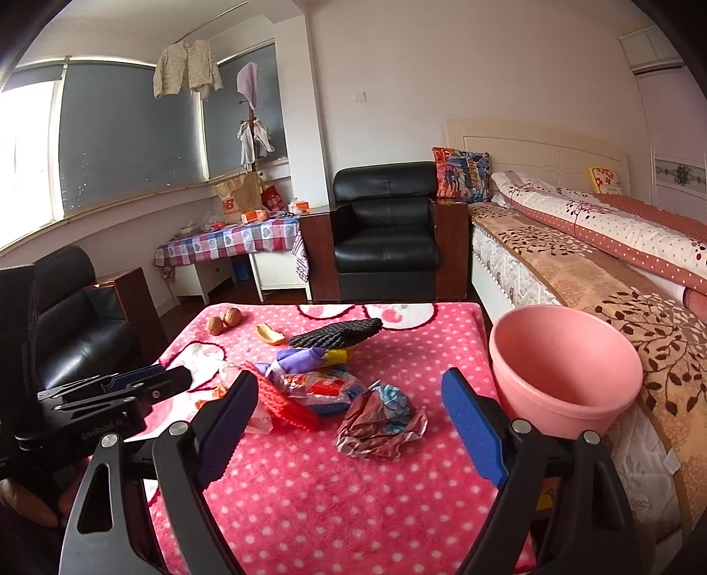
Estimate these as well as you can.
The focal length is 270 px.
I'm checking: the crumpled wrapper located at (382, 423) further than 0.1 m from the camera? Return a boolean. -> true
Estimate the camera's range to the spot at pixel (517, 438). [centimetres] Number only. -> 6.4
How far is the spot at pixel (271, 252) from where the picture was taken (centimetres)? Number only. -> 161.2
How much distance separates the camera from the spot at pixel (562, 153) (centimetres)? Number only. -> 135.8
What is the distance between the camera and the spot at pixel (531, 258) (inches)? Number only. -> 24.8
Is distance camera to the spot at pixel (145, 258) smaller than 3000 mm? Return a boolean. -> true
